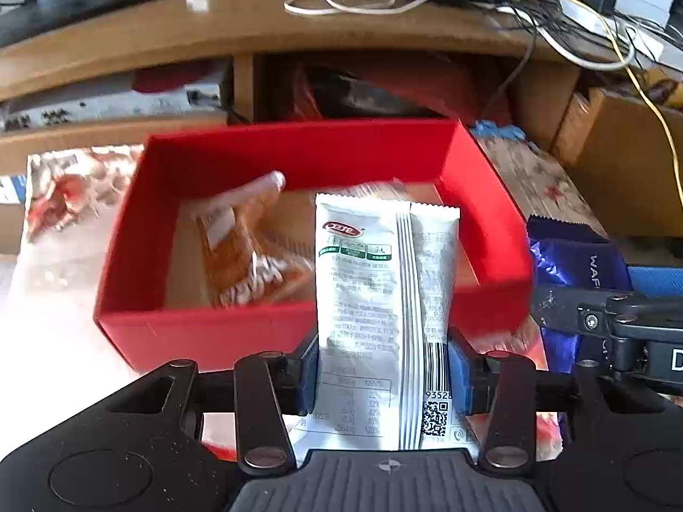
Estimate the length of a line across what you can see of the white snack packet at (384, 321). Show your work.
Actual size ≈ 4.3 cm
Edges: (318, 319), (447, 323)
Size in the image = √((447 - 318)² + (323 - 319)²) = 129 px
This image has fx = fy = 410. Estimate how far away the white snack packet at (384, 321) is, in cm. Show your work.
Depth = focal length × actual size / size in the image = 410 × 4.3 / 129 = 13.7 cm
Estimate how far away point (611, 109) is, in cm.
42.2
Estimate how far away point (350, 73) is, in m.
0.449
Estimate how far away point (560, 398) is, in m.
0.086
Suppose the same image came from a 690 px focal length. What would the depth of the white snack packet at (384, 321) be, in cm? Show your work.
Depth = focal length × actual size / size in the image = 690 × 4.3 / 129 = 23.0 cm
